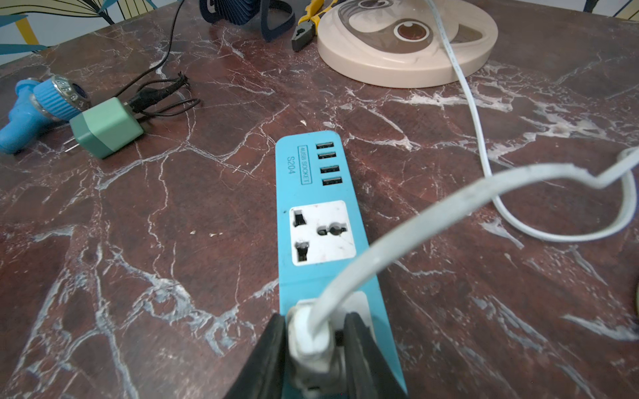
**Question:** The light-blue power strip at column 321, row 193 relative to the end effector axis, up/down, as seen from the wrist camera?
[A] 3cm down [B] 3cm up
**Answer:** [B]

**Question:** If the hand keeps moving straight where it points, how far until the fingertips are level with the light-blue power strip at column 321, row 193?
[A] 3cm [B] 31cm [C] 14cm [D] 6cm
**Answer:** [D]

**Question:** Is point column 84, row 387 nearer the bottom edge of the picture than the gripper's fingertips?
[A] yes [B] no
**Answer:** [A]

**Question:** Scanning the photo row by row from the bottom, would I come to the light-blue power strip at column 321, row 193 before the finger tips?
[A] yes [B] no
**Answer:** [B]

